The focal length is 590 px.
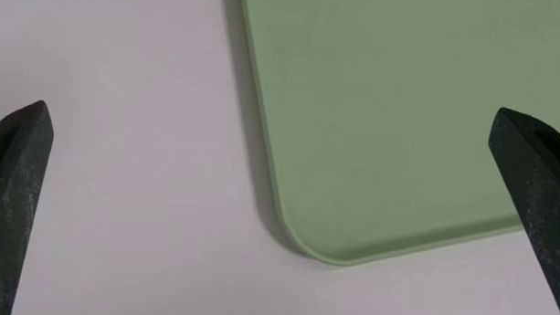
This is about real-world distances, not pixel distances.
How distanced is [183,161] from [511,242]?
194mm

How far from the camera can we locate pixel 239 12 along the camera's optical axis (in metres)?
0.311

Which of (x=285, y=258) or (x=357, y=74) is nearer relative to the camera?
(x=285, y=258)

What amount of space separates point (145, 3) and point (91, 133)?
0.073 m

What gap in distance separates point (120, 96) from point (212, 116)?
1.85 inches

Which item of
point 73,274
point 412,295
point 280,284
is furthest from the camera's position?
point 412,295

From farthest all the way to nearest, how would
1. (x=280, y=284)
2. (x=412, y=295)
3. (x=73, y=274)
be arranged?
(x=412, y=295) > (x=280, y=284) > (x=73, y=274)

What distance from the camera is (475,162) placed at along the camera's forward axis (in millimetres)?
346

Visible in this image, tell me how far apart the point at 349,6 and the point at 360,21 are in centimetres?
1.0

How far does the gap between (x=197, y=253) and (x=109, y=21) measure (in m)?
0.123

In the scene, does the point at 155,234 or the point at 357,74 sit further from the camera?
the point at 357,74

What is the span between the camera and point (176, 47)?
11.65 inches

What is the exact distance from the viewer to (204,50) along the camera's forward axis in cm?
30.1

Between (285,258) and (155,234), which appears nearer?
(155,234)

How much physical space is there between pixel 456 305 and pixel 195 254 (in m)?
0.147

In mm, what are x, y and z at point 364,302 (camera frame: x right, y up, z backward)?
(43, -75, -312)

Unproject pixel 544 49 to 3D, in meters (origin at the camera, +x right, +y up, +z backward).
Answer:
(0.162, 0.066, -0.376)

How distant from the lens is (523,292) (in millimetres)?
346

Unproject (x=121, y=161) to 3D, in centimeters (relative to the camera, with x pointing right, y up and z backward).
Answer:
(-7.6, -0.2, -27.8)

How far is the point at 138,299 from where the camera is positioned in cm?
27.2

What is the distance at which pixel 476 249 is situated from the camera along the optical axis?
1.115 feet

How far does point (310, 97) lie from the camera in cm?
31.5

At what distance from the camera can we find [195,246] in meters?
0.285
